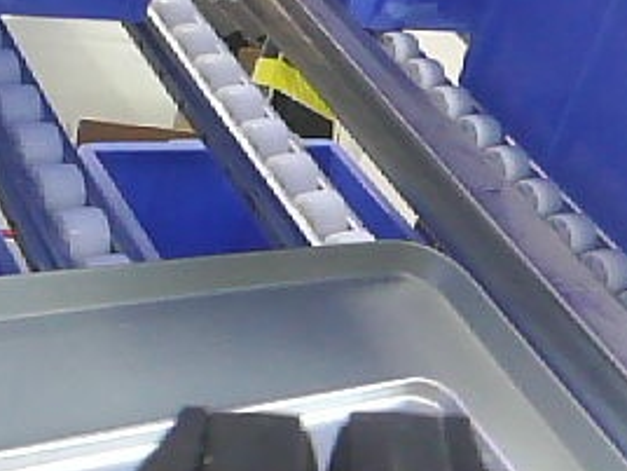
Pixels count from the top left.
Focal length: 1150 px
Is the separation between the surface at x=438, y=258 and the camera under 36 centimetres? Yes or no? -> no
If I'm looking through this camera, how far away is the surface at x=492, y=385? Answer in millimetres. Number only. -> 554
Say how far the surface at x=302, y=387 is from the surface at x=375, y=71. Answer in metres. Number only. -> 0.302
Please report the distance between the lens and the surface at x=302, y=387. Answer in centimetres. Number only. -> 50.9
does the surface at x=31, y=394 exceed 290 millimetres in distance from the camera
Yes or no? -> yes
